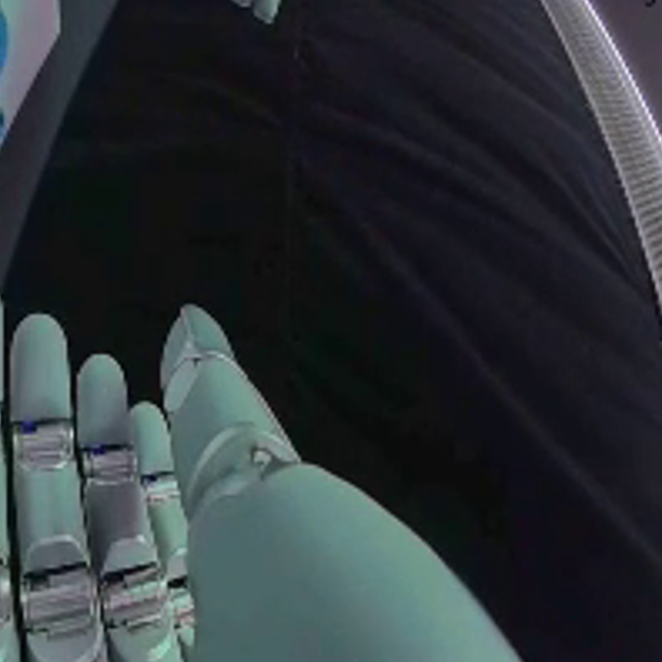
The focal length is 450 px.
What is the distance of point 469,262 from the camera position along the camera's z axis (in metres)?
0.969

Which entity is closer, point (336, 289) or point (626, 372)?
point (336, 289)

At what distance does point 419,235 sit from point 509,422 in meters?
0.349

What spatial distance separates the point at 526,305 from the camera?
0.992 m

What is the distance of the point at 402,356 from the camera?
0.789 m

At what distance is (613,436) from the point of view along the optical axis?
96.1 cm

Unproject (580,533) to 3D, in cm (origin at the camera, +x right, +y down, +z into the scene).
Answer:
(50.7, 29.1, 79.4)

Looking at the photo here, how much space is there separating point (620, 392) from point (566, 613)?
53.4 cm

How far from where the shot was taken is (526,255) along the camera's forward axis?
42.57 inches

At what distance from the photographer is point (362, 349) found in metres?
0.767

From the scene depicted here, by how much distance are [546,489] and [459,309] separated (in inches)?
12.81

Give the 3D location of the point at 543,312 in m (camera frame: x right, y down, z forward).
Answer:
(0.489, -0.054, 1.011)

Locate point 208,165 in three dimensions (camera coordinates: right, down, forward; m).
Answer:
(-0.223, -0.260, 0.846)

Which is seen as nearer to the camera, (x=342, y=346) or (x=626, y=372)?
(x=342, y=346)

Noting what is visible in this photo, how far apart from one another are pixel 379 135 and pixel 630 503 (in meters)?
0.889

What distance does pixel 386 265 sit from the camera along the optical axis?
2.853 feet

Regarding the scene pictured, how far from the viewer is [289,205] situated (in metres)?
0.859

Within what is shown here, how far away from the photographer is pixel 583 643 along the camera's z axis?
2.308 ft

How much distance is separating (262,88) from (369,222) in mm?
369

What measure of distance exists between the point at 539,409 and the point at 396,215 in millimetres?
427
